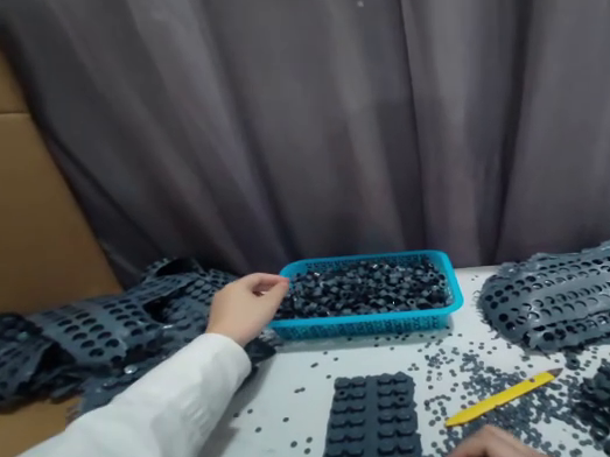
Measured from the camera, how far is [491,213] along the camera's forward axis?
1.798ft

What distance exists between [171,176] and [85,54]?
0.232 m

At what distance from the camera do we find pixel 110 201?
0.732m

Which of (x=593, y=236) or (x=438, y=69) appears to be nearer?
(x=438, y=69)

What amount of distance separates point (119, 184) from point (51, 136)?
0.404 feet

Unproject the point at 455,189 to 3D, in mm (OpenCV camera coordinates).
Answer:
(233, -80, 524)

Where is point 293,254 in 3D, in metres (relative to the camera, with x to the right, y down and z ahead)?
(-0.013, 0.063, 0.713)

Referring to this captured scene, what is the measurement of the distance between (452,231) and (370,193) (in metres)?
0.167

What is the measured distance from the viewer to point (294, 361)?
495mm

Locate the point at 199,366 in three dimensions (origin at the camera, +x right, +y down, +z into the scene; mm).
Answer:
(-78, 145, 328)

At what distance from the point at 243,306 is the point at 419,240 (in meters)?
0.332

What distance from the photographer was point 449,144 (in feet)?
1.569

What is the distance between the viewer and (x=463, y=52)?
1.334 ft

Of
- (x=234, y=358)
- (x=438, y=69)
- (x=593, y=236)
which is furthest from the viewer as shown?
(x=593, y=236)

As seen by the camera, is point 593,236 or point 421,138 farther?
point 593,236

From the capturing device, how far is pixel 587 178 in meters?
0.482

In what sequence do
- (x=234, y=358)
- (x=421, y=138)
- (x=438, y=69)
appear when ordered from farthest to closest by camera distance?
1. (x=421, y=138)
2. (x=438, y=69)
3. (x=234, y=358)

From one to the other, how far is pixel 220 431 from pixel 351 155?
46.4 cm

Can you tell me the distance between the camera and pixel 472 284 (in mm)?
568

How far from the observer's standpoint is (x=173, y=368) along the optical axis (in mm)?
330

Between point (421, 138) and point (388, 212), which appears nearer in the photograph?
point (421, 138)

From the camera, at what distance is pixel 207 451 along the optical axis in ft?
1.326

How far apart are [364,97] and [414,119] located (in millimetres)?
79
